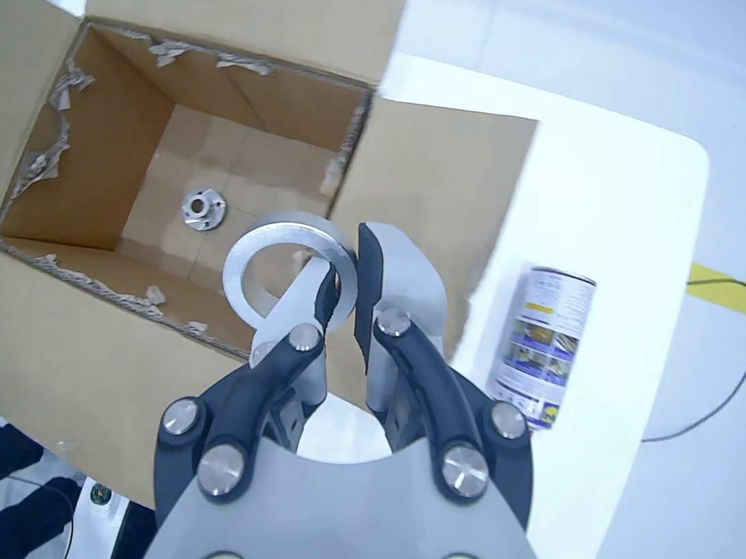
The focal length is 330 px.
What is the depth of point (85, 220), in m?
0.383
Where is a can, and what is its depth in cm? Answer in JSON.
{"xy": [543, 342], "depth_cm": 33.3}
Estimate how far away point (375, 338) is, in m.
0.082
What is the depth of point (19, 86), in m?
0.283
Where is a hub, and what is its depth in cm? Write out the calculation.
Position in the image: (202, 210)
Edges: (182, 210), (226, 210)
Apparent size = 226 - 182 = 44 px
Actual size ≈ 5.6 cm
Distance = focal length * actual size / apparent size = 330 * 5.6 / 44 = 42.0 cm
